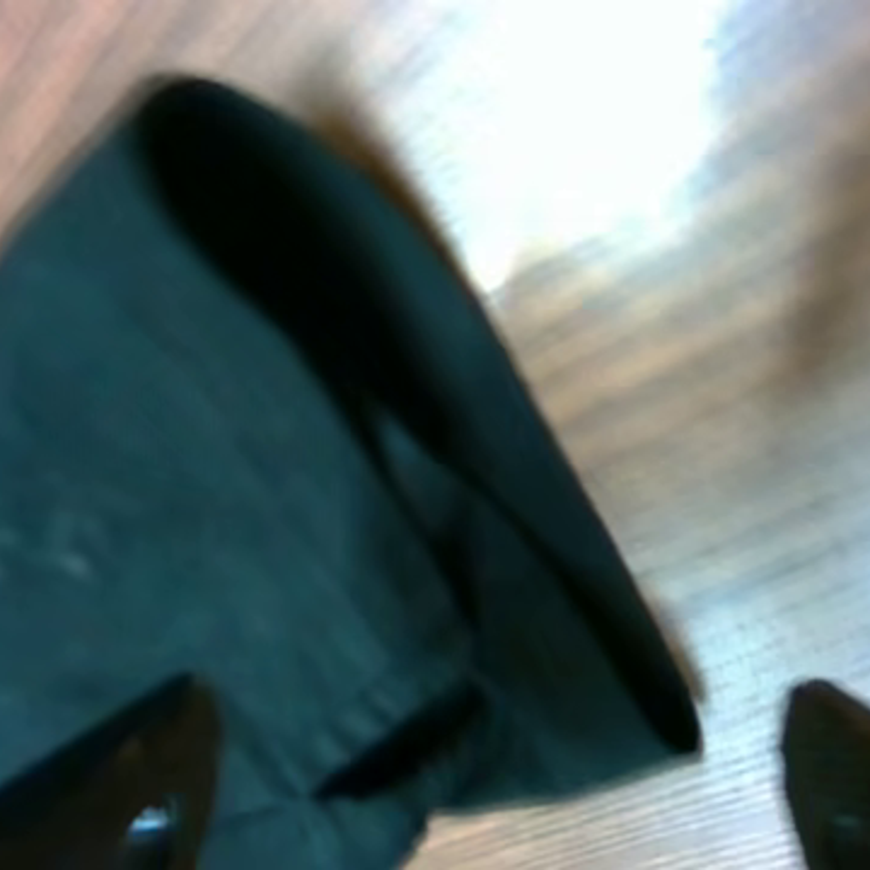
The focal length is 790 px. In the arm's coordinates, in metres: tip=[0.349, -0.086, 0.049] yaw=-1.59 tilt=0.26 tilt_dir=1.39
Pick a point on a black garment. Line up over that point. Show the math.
Black garment: pixel (218, 474)
Spot straight below the gripper: (577, 508)
Gap right in the image ~ -0.073 m
Gap up in the image ~ 0.000 m
Image right, in the arm's axes = (cos(yaw), sin(yaw)) = (cos(-1.59), sin(-1.59)) = (-0.019, -1.000)
Image up, in the arm's axes = (-sin(yaw), cos(yaw)) = (1.000, -0.019)
Move = gap right * image right + gap up * image up = -0.073 * (-0.019, -1.000) + 0.000 * (1.000, -0.019) = (0.001, 0.073) m
Goal = tip + move = (0.349, -0.086) + (0.001, 0.073) = (0.350, -0.013) m
Distance to move = sqrt(0.001**2 + 0.073**2) = 0.073 m
Already lined up (within 0.02 m)? 0.073 >= 0.02, so no
